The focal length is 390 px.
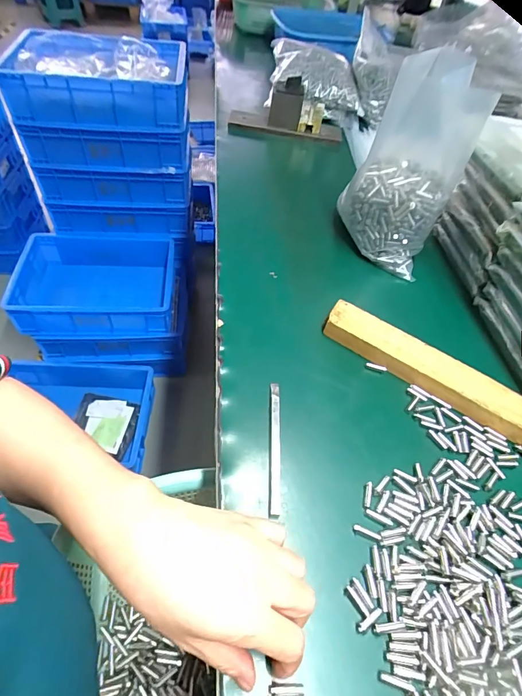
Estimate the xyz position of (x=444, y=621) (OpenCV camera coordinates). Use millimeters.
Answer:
(128, 190, 272)

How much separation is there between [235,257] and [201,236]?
1.178 m

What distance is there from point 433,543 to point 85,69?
1.206 meters

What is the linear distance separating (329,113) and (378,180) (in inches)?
14.31

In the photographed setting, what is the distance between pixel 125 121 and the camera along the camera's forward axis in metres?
0.931

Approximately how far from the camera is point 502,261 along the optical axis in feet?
1.406

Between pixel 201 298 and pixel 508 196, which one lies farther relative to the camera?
pixel 201 298

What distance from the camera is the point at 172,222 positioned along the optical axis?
1.153m

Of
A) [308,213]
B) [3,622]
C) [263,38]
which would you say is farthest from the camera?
[263,38]

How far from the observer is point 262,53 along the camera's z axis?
0.991 meters

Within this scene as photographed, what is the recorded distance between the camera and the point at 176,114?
925mm

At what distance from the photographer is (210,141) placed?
2.028m

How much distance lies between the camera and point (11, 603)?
163mm

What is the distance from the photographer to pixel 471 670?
0.837 feet

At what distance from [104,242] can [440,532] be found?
116.2 centimetres

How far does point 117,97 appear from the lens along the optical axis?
89.2 cm

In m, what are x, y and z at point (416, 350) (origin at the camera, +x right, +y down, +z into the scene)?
(0.161, 0.003, 0.406)

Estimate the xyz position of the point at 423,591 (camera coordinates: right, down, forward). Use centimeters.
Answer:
(11.7, 17.6, 28.2)

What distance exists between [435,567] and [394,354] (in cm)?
19.1

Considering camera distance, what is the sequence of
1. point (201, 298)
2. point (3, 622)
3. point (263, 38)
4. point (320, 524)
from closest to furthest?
point (3, 622) < point (320, 524) < point (263, 38) < point (201, 298)

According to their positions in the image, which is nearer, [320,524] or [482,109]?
[320,524]

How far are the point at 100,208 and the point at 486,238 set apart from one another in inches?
39.51

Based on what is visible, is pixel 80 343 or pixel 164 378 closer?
pixel 80 343
